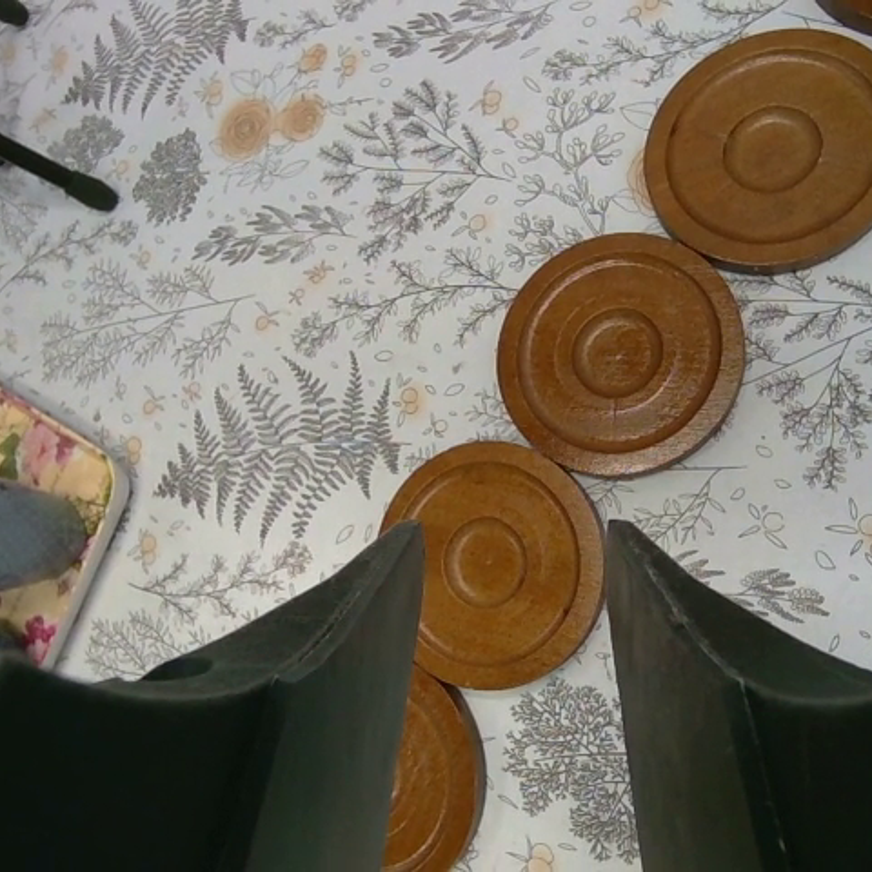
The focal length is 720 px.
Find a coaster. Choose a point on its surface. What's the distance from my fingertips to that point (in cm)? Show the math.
Where the fingertips would meet: pixel (513, 536), depth ≈ 14.9 cm
Coaster: pixel (622, 340), depth ≈ 31.6 cm
Forward = object depth − fingertip depth = 31.6 − 14.9 = 16.7 cm
Right of the fingertips ≈ 4.6 cm
Down from the fingertips ≈ -6.5 cm
Total distance = √(forward² + right² + down²) = √(16.7² + 4.6² + (-6.5)²) = 18.5 cm
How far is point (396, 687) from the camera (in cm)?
11.8
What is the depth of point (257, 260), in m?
0.405
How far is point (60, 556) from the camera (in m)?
0.396
